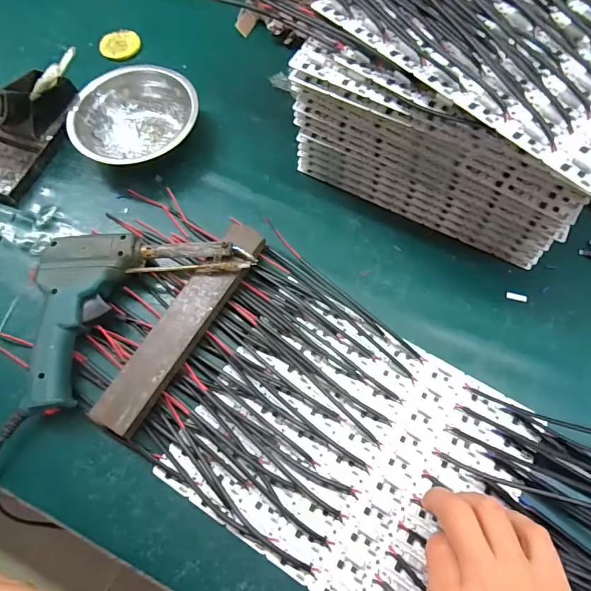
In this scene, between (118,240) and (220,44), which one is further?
(220,44)

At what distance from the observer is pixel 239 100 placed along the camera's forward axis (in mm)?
470

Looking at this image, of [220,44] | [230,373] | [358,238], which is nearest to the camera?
[230,373]

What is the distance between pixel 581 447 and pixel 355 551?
0.189 m

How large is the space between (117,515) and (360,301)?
255 millimetres

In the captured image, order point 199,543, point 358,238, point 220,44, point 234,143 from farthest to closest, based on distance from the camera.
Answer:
point 220,44
point 234,143
point 358,238
point 199,543

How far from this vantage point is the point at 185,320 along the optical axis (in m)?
0.350

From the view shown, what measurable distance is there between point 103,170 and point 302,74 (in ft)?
0.771

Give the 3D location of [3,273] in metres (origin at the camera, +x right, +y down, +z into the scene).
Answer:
(-0.272, -0.021, 0.390)

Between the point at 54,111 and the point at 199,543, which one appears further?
the point at 54,111

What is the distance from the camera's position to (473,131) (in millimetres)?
295

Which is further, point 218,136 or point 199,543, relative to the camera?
point 218,136

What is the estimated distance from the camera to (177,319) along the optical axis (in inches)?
13.84

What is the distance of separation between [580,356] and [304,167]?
0.997ft

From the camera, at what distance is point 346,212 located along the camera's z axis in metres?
0.418

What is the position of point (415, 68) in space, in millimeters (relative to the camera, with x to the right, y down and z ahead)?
(84, -158, 293)

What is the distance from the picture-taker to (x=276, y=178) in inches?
17.01

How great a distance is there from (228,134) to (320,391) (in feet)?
0.956

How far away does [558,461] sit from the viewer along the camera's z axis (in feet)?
1.034

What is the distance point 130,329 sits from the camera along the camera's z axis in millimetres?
375

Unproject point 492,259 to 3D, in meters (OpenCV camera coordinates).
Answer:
(0.185, -0.034, 0.393)

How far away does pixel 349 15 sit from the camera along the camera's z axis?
1.032 feet

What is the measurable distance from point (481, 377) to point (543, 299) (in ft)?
0.314
